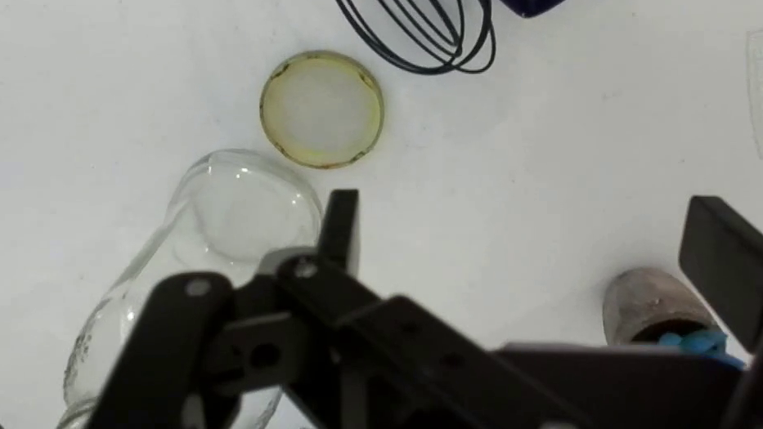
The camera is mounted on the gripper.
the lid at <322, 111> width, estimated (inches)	2.6
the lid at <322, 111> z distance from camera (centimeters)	33.1
